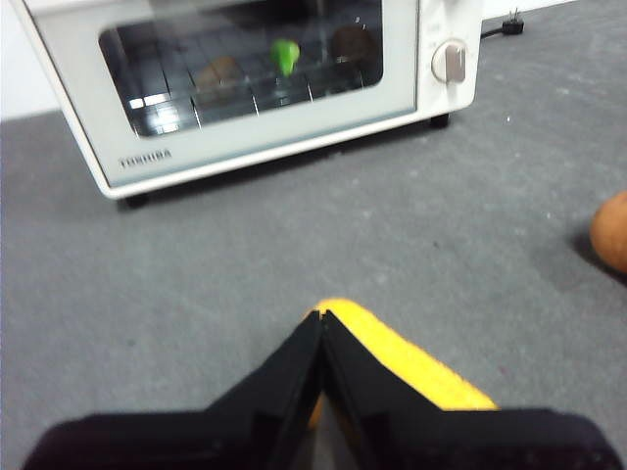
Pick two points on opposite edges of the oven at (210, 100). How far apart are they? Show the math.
Actual span: about 36.7 cm
Edge pixels: (58, 100), (472, 100)
Span in the image = 472 - 58 = 414 px
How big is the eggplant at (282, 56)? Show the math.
Actual span: about 2.4 cm
Edge pixels: (278, 68), (290, 40)
Span in the image = sqrt((290 - 278)^2 + (68 - 40)^2) = 30 px
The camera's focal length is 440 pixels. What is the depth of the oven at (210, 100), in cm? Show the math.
Depth = focal length * actual span / span in the image = 440 * 36.7 / 414 = 39.0 cm
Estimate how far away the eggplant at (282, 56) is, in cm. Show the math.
Depth = focal length * actual span / span in the image = 440 * 2.4 / 30 = 35.2 cm
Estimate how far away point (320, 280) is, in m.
0.313
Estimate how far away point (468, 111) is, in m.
0.508
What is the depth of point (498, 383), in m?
0.237
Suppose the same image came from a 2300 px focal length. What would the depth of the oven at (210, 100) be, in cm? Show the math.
Depth = focal length * actual span / span in the image = 2300 * 36.7 / 414 = 203.9 cm
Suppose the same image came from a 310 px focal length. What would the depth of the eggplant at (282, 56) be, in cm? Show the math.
Depth = focal length * actual span / span in the image = 310 * 2.4 / 30 = 24.8 cm
